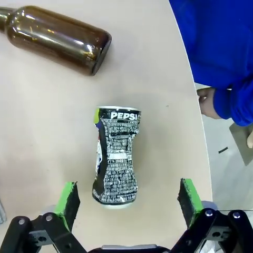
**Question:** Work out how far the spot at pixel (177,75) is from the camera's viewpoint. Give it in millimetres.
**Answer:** 239 millimetres.

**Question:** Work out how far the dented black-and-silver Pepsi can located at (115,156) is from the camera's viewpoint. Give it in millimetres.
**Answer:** 193 millimetres.

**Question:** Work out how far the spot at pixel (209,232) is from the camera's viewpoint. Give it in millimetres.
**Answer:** 78 millimetres.

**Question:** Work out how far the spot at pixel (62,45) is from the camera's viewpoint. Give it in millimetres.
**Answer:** 171 millimetres.

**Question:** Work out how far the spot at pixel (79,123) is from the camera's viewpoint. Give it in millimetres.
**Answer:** 225 millimetres.

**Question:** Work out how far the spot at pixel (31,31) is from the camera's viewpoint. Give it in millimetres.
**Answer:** 163 millimetres.

